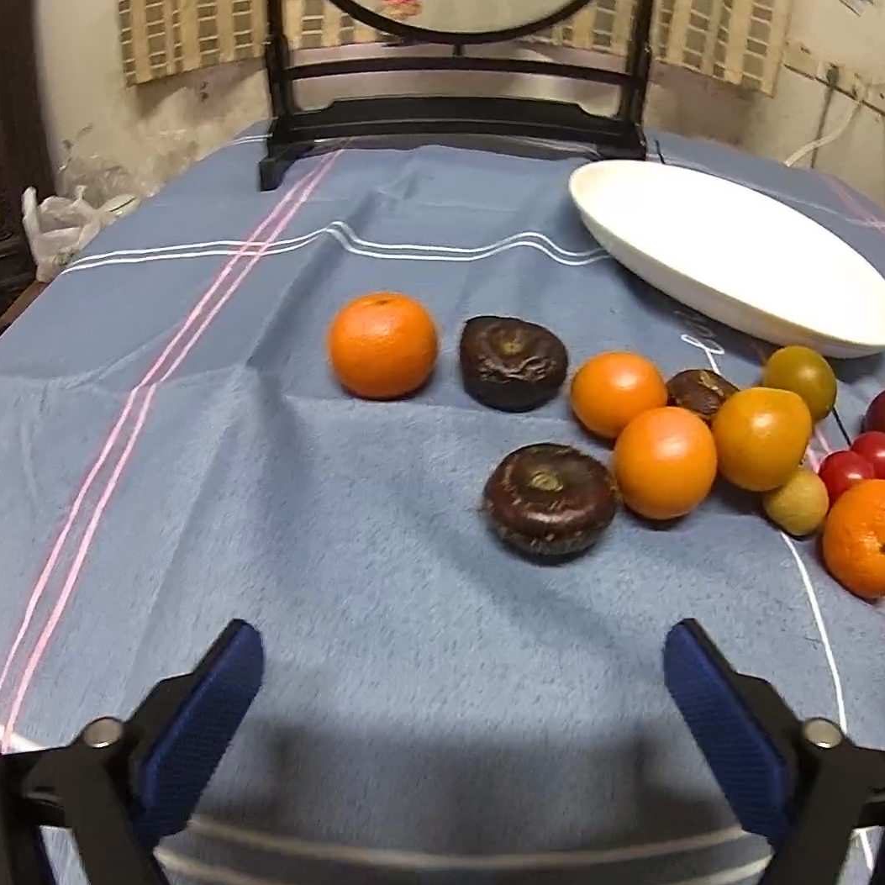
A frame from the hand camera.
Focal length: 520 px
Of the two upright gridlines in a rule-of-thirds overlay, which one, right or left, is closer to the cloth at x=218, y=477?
Left

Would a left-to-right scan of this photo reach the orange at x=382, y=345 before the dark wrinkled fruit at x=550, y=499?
Yes

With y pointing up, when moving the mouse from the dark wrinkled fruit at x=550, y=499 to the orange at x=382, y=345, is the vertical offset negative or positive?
Positive

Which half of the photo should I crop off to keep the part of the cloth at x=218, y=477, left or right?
Right

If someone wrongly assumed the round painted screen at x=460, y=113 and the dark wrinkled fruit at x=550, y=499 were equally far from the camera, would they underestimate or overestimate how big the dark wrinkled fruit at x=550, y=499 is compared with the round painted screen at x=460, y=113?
Overestimate

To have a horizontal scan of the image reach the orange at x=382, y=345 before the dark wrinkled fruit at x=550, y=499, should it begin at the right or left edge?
Left

